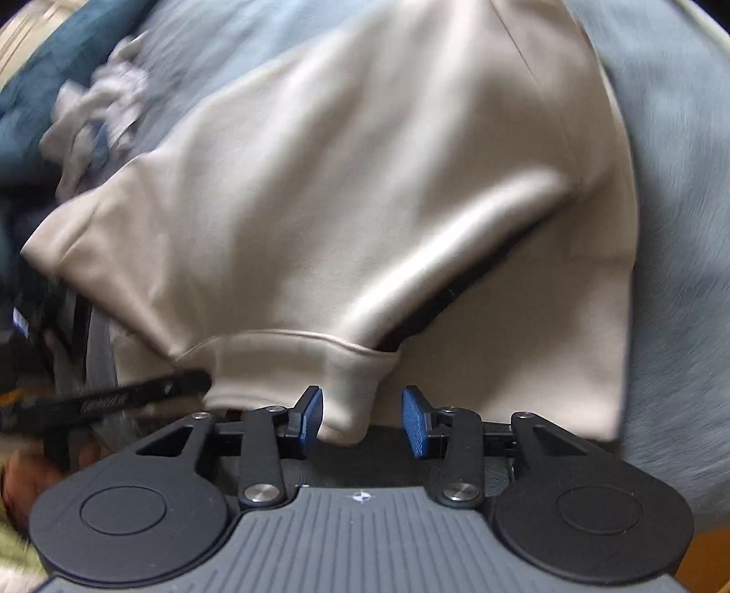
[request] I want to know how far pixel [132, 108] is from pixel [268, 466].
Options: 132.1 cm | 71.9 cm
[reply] 71.9 cm
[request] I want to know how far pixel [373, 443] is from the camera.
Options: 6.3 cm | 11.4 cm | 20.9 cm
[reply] 20.9 cm
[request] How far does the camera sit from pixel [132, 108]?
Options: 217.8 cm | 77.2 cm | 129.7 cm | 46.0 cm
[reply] 46.0 cm
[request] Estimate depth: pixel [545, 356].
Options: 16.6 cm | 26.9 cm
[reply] 16.6 cm
